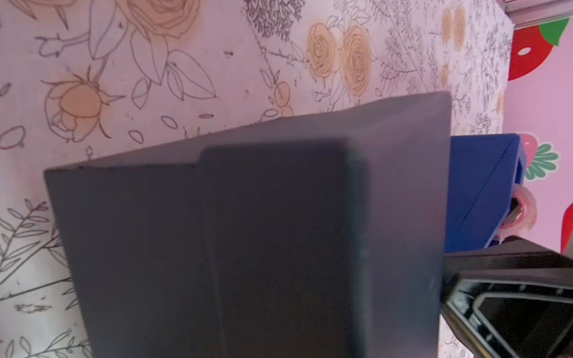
What distance separates the point at (539, 183) from the camera? (Unit: metres) Leave out the unit.
=> 0.654
What distance separates the point at (568, 3) from the camera? (Unit: metres) Leave out the unit.
=> 0.620
What distance separates the point at (320, 39) from the camera? (Unit: metres) Leave out the unit.
=> 0.219
